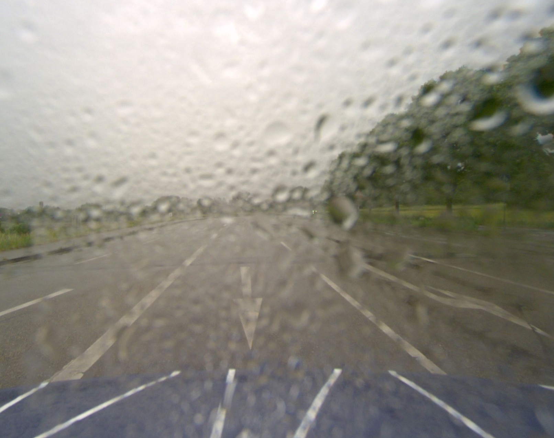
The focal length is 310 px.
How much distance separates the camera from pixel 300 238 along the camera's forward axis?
16.7 m

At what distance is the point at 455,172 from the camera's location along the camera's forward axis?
27413mm

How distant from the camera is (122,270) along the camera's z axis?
29.0ft

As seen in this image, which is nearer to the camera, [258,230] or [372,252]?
[372,252]

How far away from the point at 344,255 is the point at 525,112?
13.3m

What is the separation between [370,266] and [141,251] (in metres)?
9.30

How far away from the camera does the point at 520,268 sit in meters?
8.77

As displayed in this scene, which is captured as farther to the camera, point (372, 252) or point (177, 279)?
point (372, 252)

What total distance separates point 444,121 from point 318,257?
19809 mm

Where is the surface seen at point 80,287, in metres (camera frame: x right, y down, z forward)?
(-4.65, 1.62, 6.81)

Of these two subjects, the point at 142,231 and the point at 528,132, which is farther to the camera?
the point at 142,231

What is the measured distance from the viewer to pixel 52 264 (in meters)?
10.3

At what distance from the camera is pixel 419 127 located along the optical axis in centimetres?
2656

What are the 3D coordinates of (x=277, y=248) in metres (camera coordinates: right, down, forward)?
(-0.09, 1.19, 12.82)

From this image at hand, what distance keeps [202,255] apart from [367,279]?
20.1ft

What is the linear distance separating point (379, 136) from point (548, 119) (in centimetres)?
2050

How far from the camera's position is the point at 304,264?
9234mm

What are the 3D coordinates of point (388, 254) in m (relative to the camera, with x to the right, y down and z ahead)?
(3.47, 1.15, 10.79)

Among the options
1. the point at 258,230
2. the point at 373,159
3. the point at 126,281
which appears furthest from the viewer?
the point at 373,159

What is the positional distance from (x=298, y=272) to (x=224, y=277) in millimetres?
1878

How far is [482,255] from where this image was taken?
436 inches

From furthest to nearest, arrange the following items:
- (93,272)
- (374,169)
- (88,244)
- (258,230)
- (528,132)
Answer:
(374,169)
(258,230)
(528,132)
(88,244)
(93,272)

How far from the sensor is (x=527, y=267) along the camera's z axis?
887 cm
